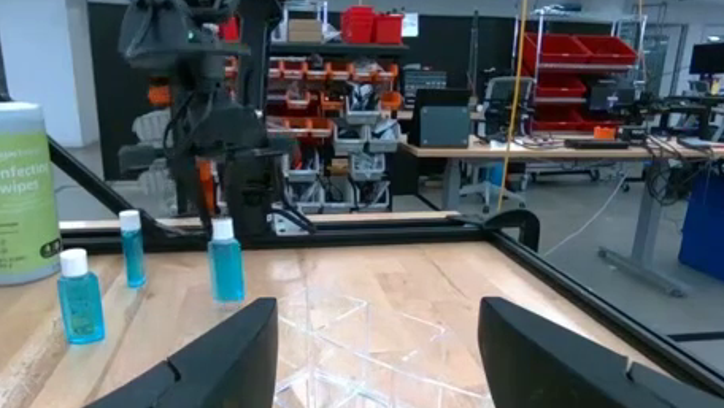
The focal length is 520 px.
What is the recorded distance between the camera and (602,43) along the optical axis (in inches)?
203.08

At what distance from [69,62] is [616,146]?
5.168m

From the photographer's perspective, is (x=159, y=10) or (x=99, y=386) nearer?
(x=99, y=386)

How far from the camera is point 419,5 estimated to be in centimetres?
532.8

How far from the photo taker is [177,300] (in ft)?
1.858

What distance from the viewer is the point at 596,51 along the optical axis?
5.144 metres

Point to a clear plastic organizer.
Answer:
[373,378]

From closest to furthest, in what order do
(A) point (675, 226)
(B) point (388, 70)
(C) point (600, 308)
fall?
1. (C) point (600, 308)
2. (B) point (388, 70)
3. (A) point (675, 226)

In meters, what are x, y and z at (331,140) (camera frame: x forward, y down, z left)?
(2.407, -0.292, 0.150)

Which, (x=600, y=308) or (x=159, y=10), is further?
(x=600, y=308)

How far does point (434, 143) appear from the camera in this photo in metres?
2.434

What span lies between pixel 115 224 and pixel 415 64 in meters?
4.828

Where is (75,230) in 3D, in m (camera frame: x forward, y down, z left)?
(0.725, 0.039, 0.421)

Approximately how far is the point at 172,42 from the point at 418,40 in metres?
5.085

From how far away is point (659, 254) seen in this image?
11.222ft

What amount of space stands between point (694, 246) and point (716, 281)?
0.242 metres

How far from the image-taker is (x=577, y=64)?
507.3 centimetres

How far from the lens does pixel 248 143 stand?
0.520 meters
